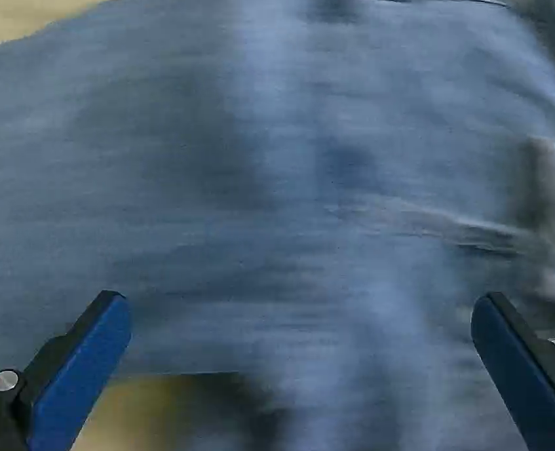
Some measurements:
Identify whichever of the spot at (517, 370) and the spot at (110, 429) lies farther from the camera.
the spot at (110, 429)
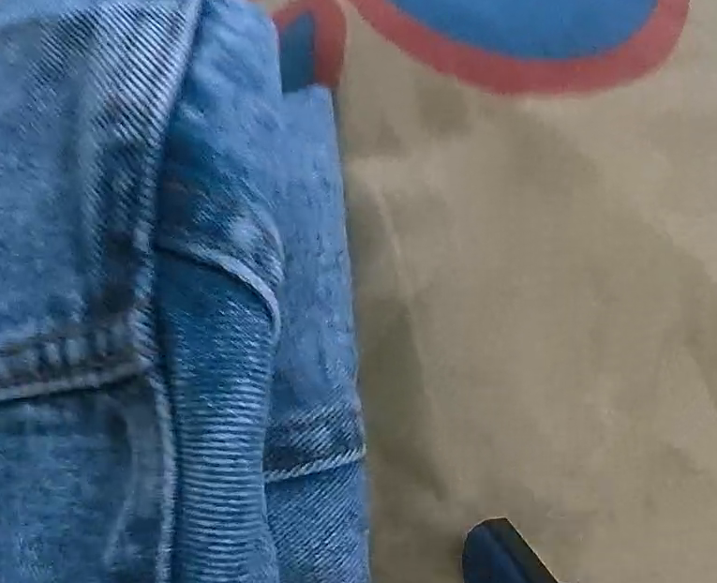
Identify whichever of the spot at (542, 294) and the spot at (380, 7) lies farther from the camera.
the spot at (380, 7)
